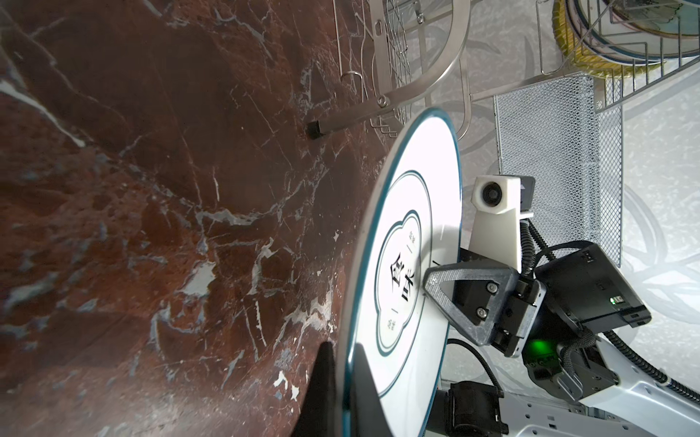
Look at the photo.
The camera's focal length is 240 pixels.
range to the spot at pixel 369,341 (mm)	118
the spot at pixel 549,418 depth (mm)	361
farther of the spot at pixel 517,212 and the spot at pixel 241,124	spot at pixel 517,212
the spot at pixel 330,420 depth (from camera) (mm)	61
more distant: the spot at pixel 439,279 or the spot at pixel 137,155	spot at pixel 439,279
